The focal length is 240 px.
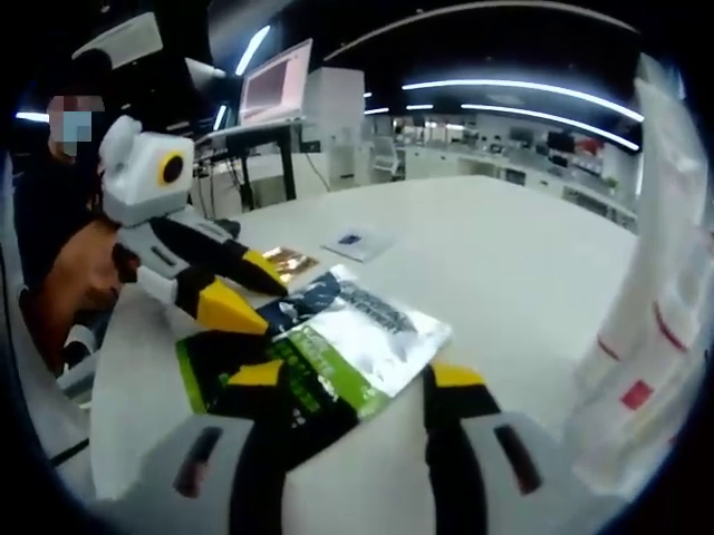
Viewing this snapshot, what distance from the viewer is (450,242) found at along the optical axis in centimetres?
26.4

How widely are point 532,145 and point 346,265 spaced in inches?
212.11

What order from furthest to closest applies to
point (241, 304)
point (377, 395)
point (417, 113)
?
point (417, 113)
point (241, 304)
point (377, 395)

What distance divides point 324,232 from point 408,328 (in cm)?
19.3

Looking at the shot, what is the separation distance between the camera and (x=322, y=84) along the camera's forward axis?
3.451m

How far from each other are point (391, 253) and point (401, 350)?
0.130 meters

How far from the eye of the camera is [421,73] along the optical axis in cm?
347.0

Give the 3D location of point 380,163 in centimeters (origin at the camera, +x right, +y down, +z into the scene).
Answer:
(36.8, -149.0, 320.9)

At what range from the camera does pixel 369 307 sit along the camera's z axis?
167mm

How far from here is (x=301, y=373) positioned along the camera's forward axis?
0.119 meters

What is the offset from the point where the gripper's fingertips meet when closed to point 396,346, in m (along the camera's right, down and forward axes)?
(0.013, -0.006, 0.008)

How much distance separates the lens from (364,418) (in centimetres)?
9.6

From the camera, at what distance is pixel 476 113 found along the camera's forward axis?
3.920m

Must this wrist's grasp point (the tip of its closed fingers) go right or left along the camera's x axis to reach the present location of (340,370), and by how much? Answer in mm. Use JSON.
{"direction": "left", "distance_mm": 20}

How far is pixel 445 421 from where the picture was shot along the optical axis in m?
0.061

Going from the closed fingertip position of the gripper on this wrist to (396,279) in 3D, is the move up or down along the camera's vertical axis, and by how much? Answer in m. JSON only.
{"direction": "up", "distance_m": 0.043}

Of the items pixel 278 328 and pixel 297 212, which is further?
pixel 297 212

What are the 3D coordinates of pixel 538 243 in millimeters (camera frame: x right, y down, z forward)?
(261, -30, 261)

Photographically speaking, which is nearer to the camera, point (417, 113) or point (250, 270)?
point (250, 270)

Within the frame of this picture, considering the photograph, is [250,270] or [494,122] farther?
[494,122]

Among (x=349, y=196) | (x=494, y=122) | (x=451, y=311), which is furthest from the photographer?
(x=494, y=122)

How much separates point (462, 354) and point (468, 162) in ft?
8.744

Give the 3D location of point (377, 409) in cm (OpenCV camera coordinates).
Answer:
(1.1, 7.2, 10.0)

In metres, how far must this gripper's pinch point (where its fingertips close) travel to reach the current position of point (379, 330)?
0.024

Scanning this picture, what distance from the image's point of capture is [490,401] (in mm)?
64

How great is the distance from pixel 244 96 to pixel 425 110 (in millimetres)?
5131

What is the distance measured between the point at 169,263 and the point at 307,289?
4.40 inches
